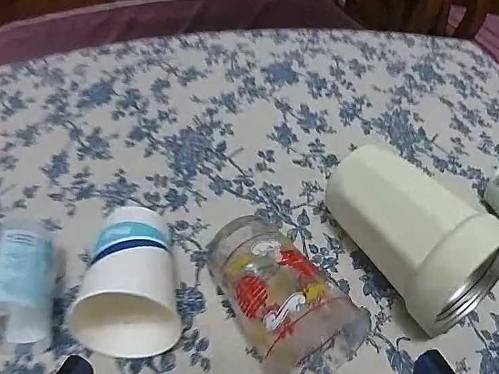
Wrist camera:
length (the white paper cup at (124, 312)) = 98 mm
